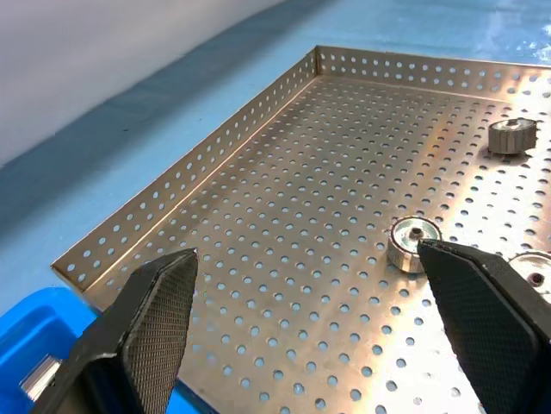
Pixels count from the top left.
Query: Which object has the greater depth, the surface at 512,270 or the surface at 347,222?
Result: The surface at 347,222
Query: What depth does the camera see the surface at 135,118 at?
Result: 18.6 inches
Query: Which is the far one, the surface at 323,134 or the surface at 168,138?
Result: The surface at 168,138
